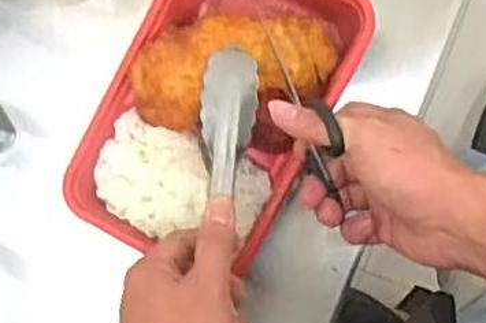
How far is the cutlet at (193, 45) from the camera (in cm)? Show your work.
Edges: (132, 94), (333, 33)
True size ≈ 13.8 cm
Size in pixels = √((333 − 132)² + (94 − 33)²) = 210 px
Focal length ≈ 860 px
Distance = focal length × true size ÷ size in pixels = 860 × 13.8 ÷ 210 = 56.5 cm
